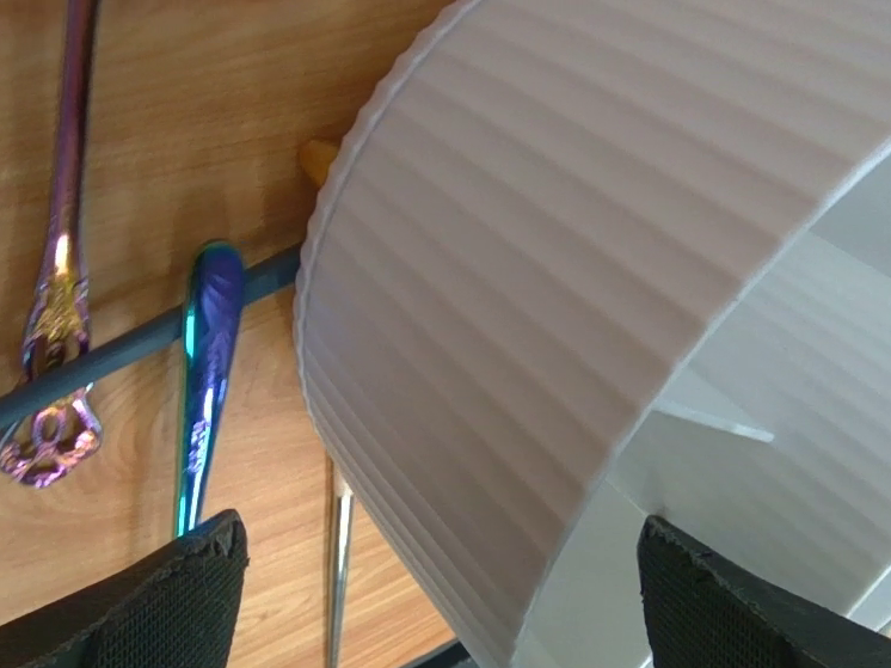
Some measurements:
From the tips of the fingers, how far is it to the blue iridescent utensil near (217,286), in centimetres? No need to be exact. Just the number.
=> 6
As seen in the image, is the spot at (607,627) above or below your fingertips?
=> below
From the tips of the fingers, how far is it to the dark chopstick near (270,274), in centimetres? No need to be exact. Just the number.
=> 6
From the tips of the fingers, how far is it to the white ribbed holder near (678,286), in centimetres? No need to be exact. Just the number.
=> 7
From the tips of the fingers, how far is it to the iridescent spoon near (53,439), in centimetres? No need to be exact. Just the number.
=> 8
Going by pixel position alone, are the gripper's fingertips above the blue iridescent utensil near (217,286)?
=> no
